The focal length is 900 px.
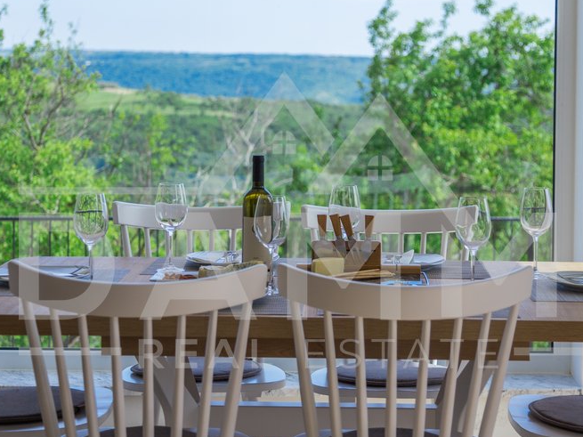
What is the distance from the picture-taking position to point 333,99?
3574 millimetres

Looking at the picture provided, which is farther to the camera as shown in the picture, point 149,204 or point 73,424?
point 149,204

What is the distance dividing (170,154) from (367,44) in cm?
90

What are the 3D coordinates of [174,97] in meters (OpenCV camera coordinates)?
(-0.47, -0.48, 3.59)

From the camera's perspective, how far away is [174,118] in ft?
11.8

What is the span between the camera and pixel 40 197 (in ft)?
11.9

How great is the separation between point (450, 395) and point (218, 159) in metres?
2.13

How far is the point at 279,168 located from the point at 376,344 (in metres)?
1.74

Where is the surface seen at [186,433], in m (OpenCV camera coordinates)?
(-0.23, 0.48, 1.99)

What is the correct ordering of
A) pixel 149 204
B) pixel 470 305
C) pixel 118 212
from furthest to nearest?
1. pixel 149 204
2. pixel 118 212
3. pixel 470 305

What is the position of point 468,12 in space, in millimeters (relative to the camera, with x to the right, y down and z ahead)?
(697, -813, 3521)

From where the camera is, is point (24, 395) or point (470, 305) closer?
point (470, 305)

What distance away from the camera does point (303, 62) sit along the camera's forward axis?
11.7 feet

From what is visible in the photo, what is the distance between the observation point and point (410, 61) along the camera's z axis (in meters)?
3.56

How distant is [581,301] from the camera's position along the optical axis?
2.02 metres

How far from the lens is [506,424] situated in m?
3.37

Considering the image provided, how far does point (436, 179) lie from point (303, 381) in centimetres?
201

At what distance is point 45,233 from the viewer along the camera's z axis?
143 inches

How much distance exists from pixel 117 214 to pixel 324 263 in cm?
109

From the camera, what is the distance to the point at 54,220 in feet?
11.9

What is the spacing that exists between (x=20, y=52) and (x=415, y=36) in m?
1.57

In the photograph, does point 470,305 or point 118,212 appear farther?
point 118,212

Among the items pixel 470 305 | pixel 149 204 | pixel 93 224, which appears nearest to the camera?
pixel 470 305
